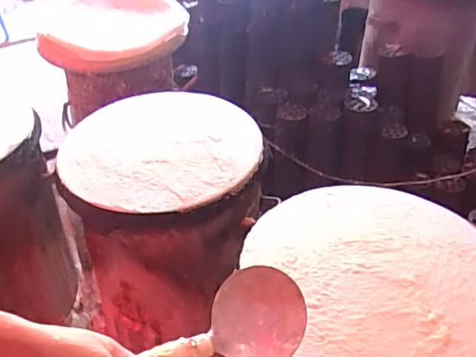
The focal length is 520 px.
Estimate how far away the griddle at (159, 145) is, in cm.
100.9
